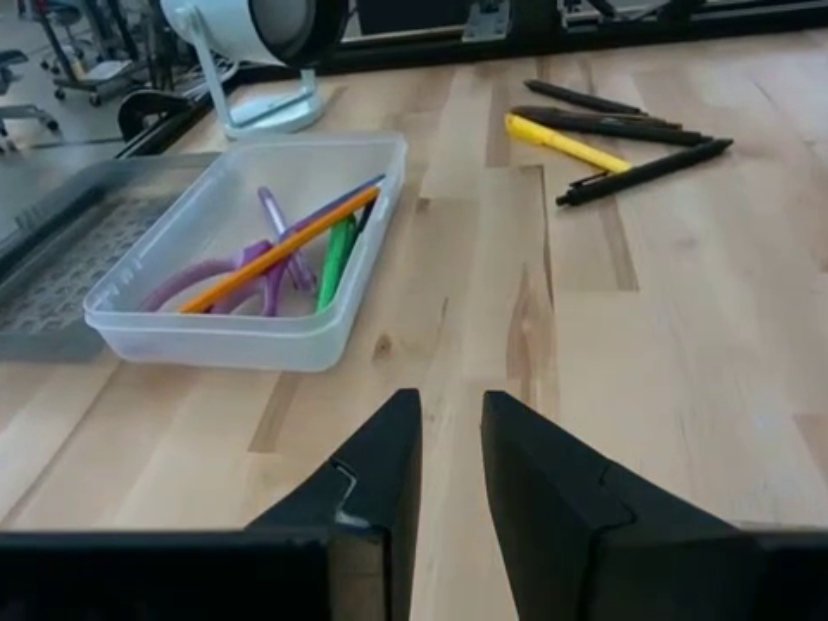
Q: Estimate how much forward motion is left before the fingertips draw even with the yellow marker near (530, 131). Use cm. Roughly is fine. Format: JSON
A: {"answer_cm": 37}
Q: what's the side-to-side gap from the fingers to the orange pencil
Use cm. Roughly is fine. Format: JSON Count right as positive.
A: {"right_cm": -9}
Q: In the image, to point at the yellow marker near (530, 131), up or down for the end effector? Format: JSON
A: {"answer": "up"}
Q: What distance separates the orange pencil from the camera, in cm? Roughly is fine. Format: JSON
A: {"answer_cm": 31}
